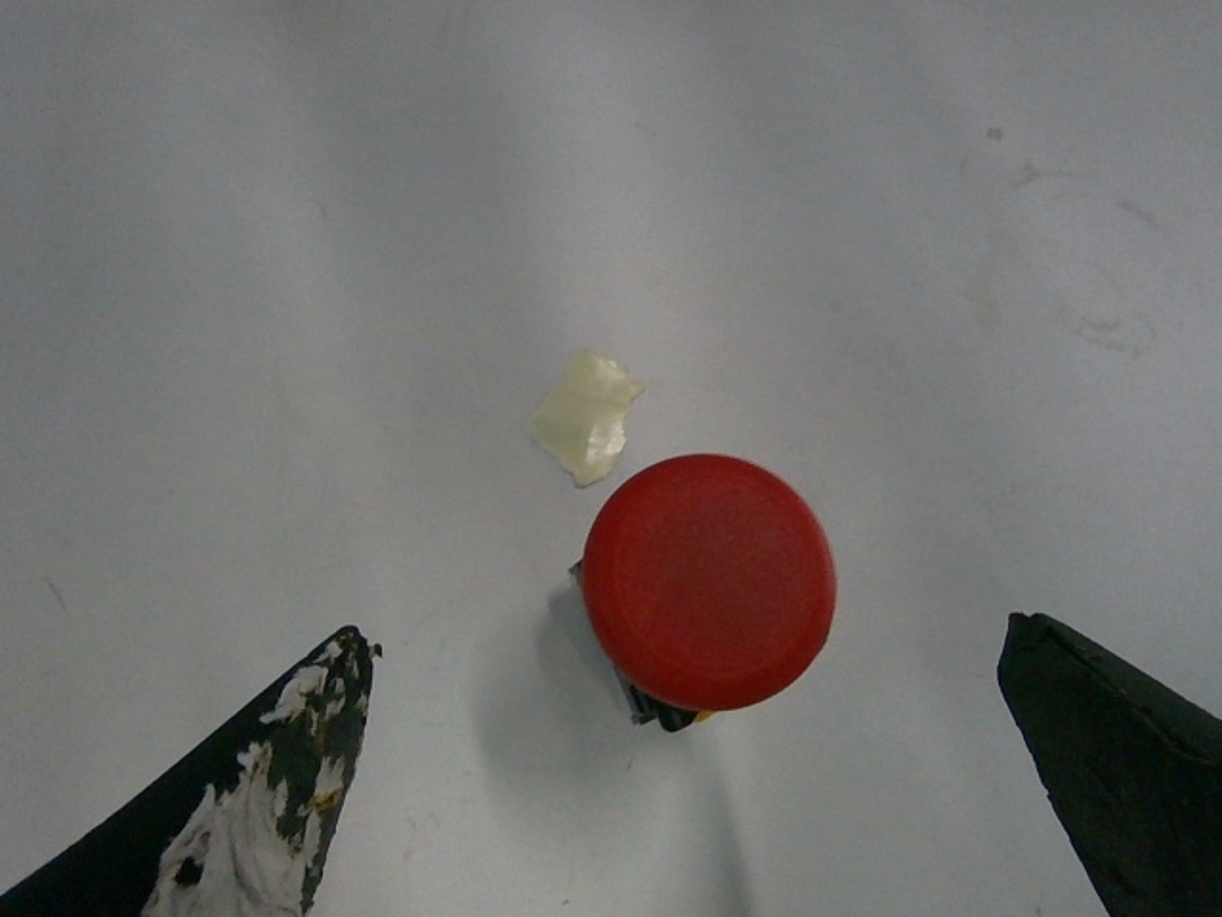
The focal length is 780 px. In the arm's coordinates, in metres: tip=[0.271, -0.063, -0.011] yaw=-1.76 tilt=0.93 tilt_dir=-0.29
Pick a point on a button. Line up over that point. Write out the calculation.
Button: pixel (709, 581)
Going straight down, the gripper lands at: (687, 662)
Error right in the picture ~ 0.003 m
Error up in the picture ~ 0.011 m
Picture right, in the arm's axes = (cos(yaw), sin(yaw)) = (cos(-1.76), sin(-1.76)) = (-0.188, -0.982)
Picture up, in the arm's axes = (-sin(yaw), cos(yaw)) = (0.982, -0.188)
Move = error right * picture right + error up * picture up = 0.003 * (-0.188, -0.982) + 0.011 * (0.982, -0.188) = (0.010, -0.005) m
Goal = tip + move = (0.271, -0.063) + (0.010, -0.005) = (0.281, -0.068) m
Distance to move = sqrt(0.010**2 + (-0.005)**2) = 0.011 m
Already lined up (within 0.02 m)? 0.011 < 0.02, so yes
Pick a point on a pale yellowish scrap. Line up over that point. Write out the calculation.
Pale yellowish scrap: pixel (587, 417)
Going straight down, the gripper lands at: (687, 662)
Error right in the picture ~ -0.008 m
Error up in the picture ~ 0.071 m
Picture right, in the arm's axes = (cos(yaw), sin(yaw)) = (cos(-1.76), sin(-1.76)) = (-0.188, -0.982)
Picture up, in the arm's axes = (-sin(yaw), cos(yaw)) = (0.982, -0.188)
Move = error right * picture right + error up * picture up = -0.008 * (-0.188, -0.982) + 0.071 * (0.982, -0.188) = (0.071, -0.005) m
Goal = tip + move = (0.271, -0.063) + (0.071, -0.005) = (0.342, -0.068) m
Distance to move = sqrt(0.071**2 + (-0.005)**2) = 0.071 m
Already lined up (within 0.02 m)? 0.071 >= 0.02, so no
